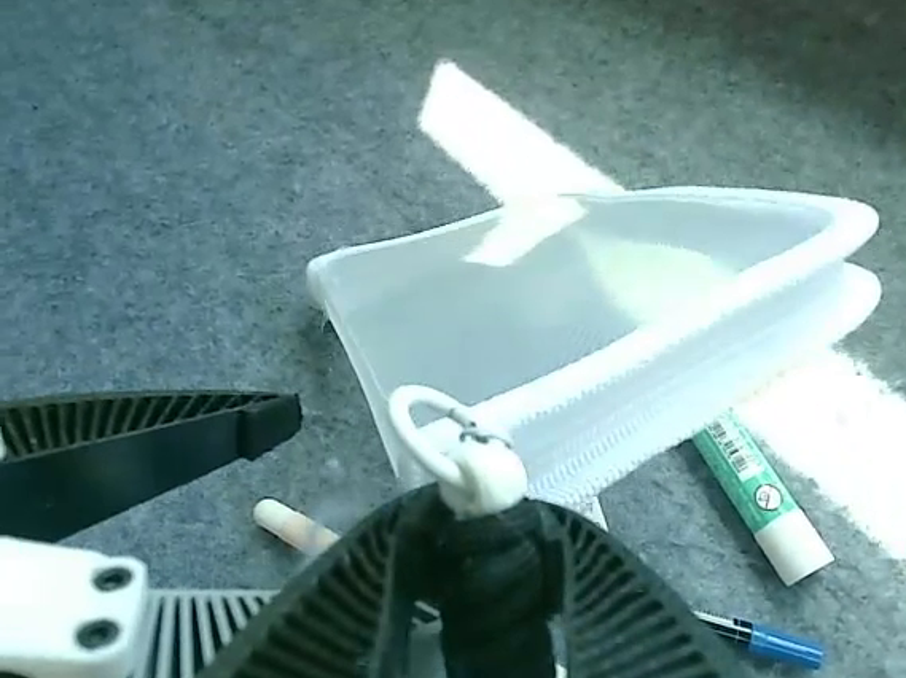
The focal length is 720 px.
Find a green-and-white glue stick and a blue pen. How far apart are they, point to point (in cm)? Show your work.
Green-and-white glue stick: at (784, 530), depth ≈ 25.9 cm
Blue pen: at (766, 642), depth ≈ 25.0 cm
Difference in the image plane ≈ 3.8 cm
Depth difference = 25.9 - 25.0 = 0.9 cm
Straight-line distance = √(difference in the image plane² + depth difference²) = √(3.8² + 0.9²) = 3.9 cm
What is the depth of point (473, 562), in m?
0.11
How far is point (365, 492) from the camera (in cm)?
29.2
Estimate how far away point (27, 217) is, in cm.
36.3
